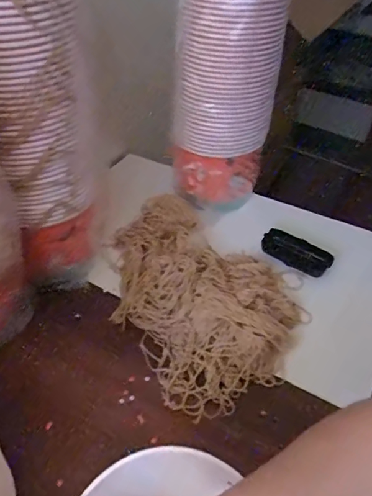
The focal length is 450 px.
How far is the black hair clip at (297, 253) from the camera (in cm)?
73.4
